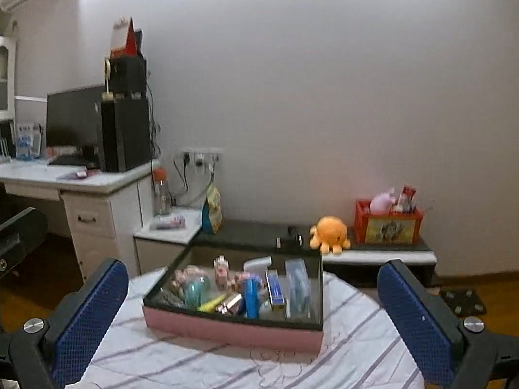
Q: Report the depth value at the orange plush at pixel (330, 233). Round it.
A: I'd estimate 129 centimetres.
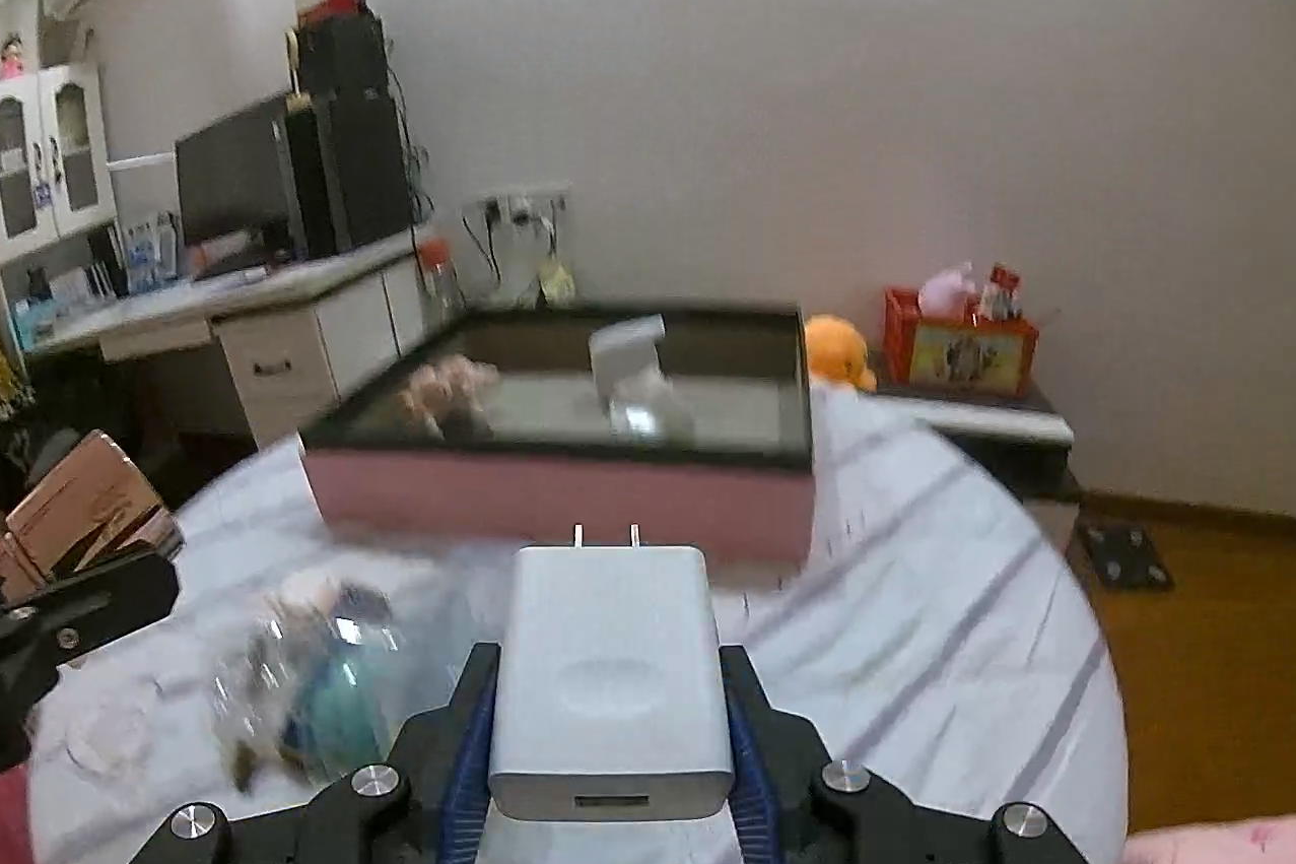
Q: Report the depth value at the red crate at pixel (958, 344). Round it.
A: I'd estimate 110 centimetres.
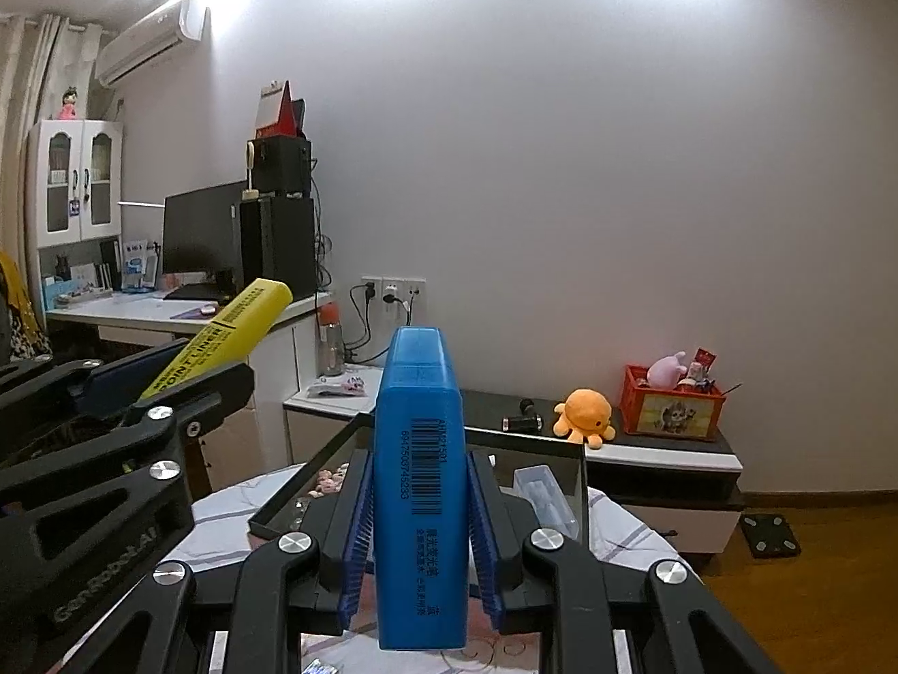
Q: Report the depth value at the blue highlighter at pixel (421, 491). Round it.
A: I'd estimate 10 centimetres.
